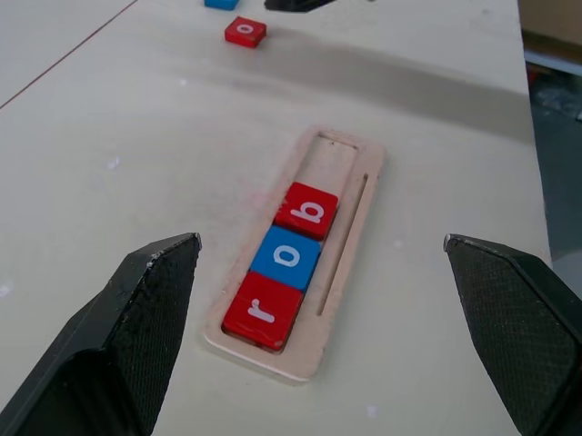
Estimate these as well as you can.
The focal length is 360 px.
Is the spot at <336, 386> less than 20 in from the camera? yes
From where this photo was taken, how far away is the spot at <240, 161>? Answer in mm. around 244 mm
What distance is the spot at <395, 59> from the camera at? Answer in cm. around 33.2 cm
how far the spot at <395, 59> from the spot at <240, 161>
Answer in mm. around 192 mm
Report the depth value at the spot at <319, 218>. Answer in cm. around 21.0 cm
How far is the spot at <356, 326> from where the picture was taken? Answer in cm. around 18.6 cm
